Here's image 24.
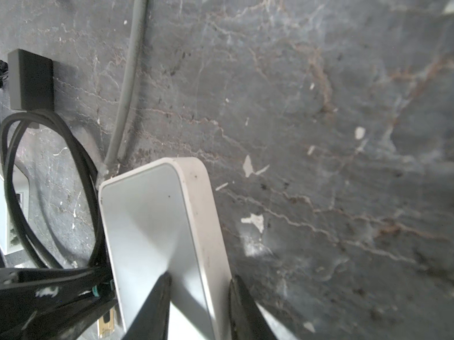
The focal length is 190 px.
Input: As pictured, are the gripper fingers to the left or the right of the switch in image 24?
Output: right
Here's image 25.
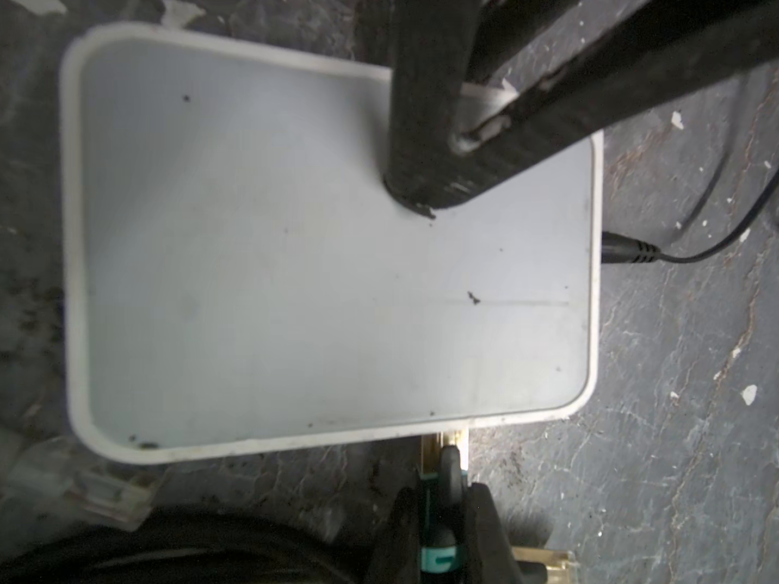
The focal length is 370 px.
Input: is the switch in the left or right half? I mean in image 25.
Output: left
